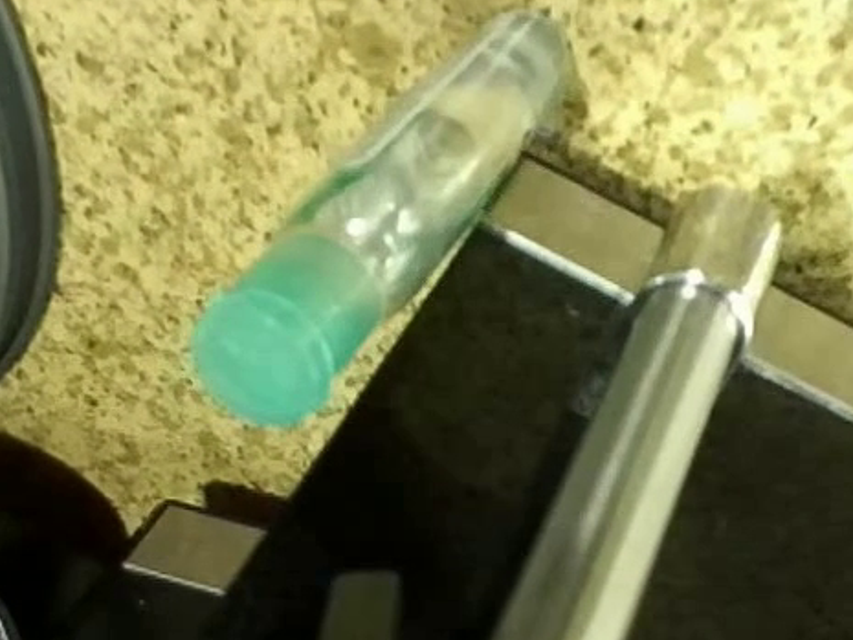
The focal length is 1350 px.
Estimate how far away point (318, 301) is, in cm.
20.8
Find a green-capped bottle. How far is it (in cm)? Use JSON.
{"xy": [393, 220], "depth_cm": 22.0}
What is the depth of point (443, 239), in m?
0.232
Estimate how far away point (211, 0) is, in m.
0.302
